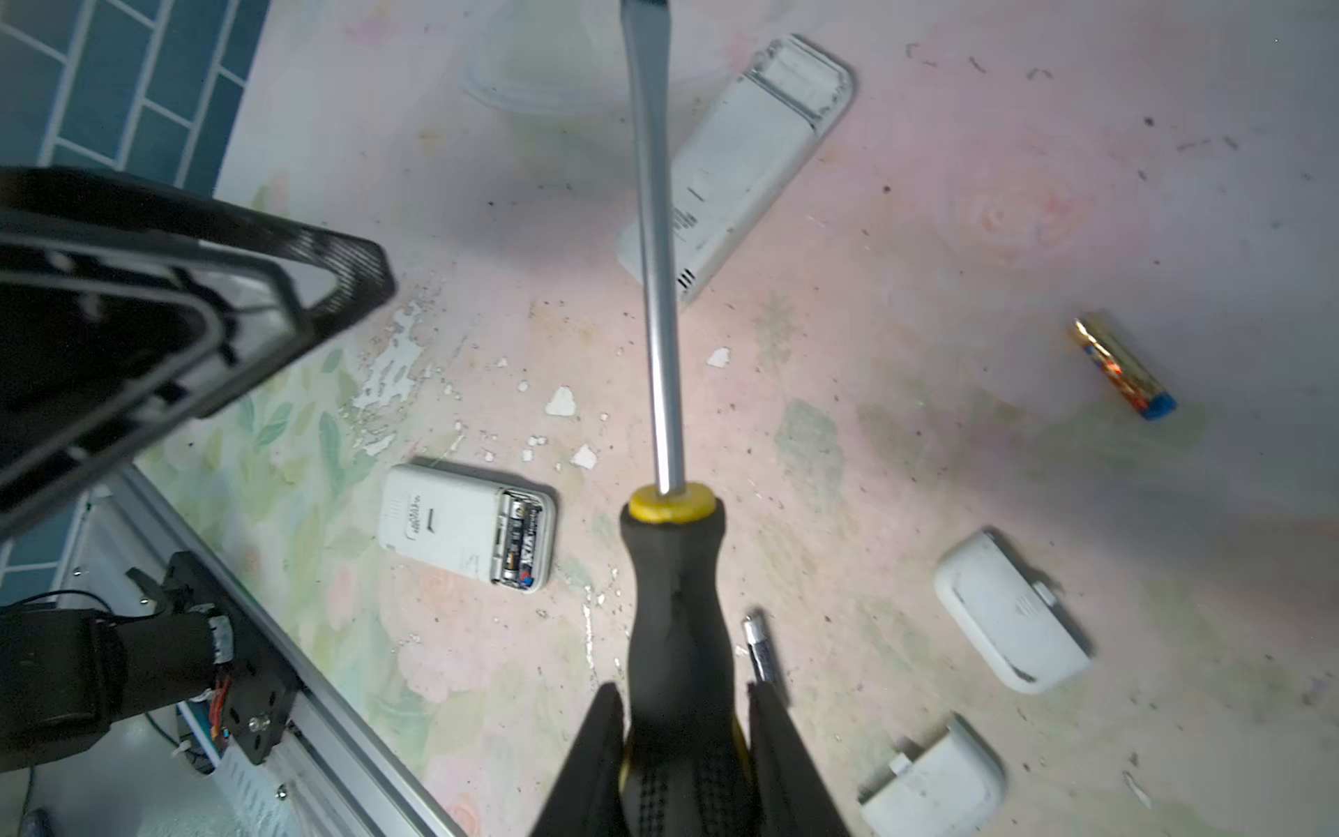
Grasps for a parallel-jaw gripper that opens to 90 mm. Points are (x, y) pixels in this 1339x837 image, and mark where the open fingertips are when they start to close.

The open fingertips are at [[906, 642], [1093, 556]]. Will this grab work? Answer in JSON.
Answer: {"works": true}

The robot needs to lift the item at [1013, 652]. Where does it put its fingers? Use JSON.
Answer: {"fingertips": [[941, 650], [1068, 568]]}

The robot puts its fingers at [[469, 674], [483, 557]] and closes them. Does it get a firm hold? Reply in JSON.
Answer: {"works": false, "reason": "finger_hits_object"}

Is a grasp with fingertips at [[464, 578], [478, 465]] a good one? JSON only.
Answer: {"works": true}

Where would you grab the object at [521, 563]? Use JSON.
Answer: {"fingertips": [[460, 584], [478, 458]]}

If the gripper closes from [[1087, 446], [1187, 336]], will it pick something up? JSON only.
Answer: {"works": true}

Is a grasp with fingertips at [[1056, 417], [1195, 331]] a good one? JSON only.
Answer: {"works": true}

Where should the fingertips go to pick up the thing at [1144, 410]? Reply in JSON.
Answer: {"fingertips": [[1073, 391], [1163, 347]]}

